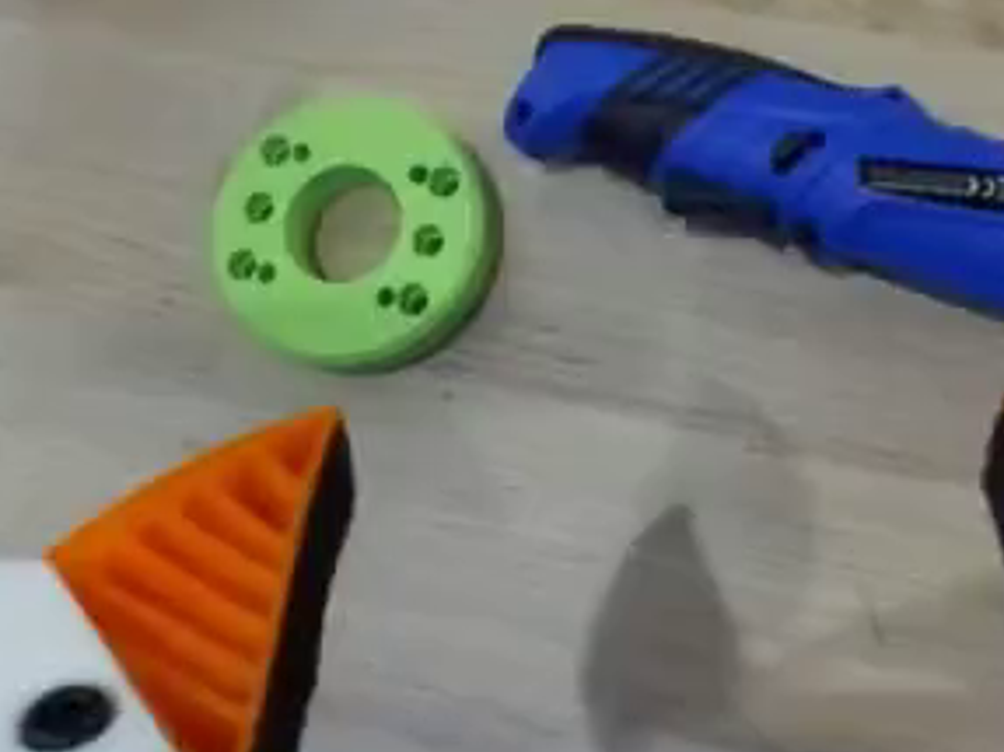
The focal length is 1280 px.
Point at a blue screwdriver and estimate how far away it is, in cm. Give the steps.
Pixel: (788, 159)
Edges: (874, 274), (923, 114)
Apparent size = √((923 - 874)² + (274 - 114)²) = 167 px
Real size ≈ 4.8 cm
Distance from the camera = focal length · real size / apparent size = 1280 · 4.8 / 167 = 36.8 cm
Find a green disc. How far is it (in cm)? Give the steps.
Pixel: (369, 323)
Edges: (211, 234), (498, 234)
Apparent size = 498 - 211 = 287 px
Real size ≈ 9.2 cm
Distance from the camera = focal length · real size / apparent size = 1280 · 9.2 / 287 = 41.0 cm
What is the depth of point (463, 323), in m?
0.41
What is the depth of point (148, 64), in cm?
44.4
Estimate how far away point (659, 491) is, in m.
0.39
